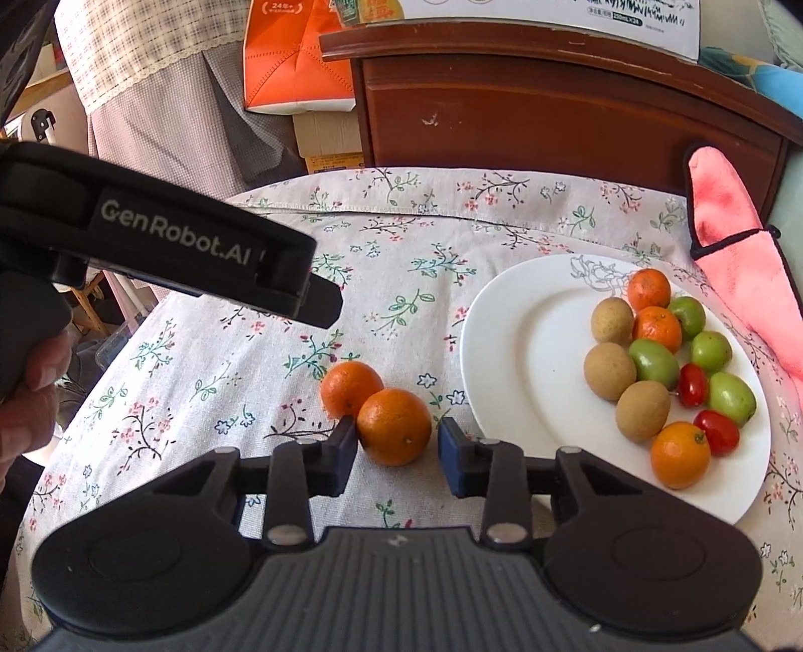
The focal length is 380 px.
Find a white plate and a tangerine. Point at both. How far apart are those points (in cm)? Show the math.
White plate: pixel (525, 342), depth: about 20.1 cm
Tangerine: pixel (350, 383), depth: about 17.1 cm
Difference across the image: about 9.5 cm
Depth difference = 20.1 - 17.1 = 3.0 cm
Straight-line distance = sqrt(difference across the image^2 + depth difference^2) = sqrt(9.5^2 + 3.0^2) = 10.0 cm
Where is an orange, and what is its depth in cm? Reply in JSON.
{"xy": [394, 422], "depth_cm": 14.8}
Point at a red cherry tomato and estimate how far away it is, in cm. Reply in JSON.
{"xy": [692, 383], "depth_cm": 15.6}
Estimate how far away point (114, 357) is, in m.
0.58
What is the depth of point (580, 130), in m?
0.27
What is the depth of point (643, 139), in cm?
24.8
